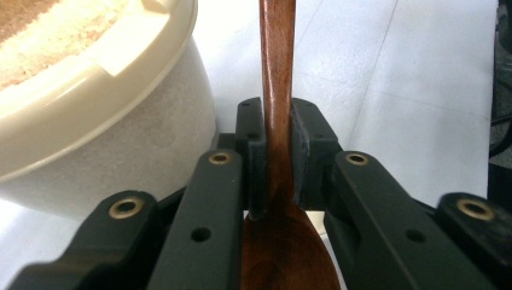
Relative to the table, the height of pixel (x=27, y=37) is 12 cm.
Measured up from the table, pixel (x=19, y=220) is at 0 cm.
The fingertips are 13 cm off the table.
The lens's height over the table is 22 cm.
